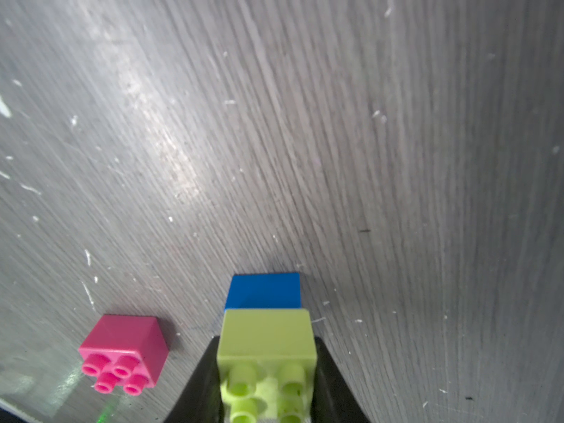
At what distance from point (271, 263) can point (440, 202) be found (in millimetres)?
71

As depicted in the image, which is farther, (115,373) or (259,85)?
(115,373)

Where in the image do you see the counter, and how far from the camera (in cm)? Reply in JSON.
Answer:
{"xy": [423, 182], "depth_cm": 8.8}

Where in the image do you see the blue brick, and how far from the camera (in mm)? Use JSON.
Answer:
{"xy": [263, 292], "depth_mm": 104}

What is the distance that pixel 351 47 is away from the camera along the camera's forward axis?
2.74 inches

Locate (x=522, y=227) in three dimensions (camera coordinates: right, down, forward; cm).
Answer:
(9.4, 0.6, 9.6)

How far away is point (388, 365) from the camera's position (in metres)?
0.142

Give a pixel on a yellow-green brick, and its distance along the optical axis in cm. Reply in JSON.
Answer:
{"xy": [265, 330], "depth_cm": 8.5}

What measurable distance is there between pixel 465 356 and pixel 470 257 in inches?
2.76

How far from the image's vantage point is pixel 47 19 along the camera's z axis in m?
0.068

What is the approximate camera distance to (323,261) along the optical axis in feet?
0.351

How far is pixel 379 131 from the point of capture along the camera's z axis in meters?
0.080

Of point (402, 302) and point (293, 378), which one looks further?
point (402, 302)

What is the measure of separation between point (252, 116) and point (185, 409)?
82 millimetres

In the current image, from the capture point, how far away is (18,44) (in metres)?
0.071

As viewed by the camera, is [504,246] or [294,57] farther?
[504,246]

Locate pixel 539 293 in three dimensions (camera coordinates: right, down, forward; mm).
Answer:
(117, 35, 112)

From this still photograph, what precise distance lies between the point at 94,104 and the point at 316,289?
11.2 cm

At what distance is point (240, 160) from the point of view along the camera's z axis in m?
0.086

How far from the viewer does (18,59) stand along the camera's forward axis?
0.072 m
